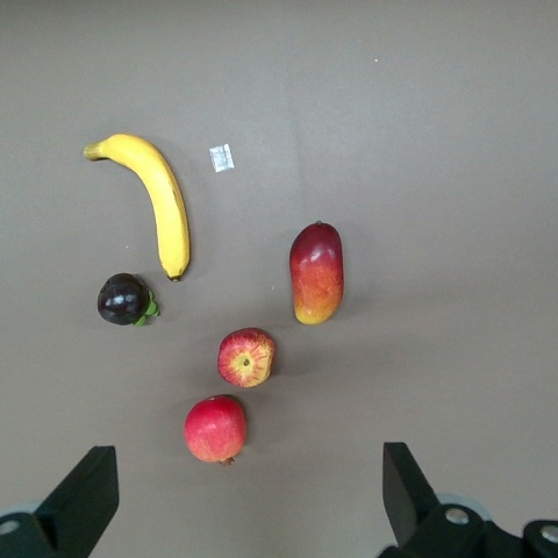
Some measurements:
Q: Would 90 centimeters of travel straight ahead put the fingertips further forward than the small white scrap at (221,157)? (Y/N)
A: Y.
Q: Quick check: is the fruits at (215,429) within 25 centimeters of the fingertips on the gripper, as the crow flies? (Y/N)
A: N.
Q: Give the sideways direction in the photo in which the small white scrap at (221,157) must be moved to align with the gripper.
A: right
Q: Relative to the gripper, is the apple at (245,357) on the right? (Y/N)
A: N.
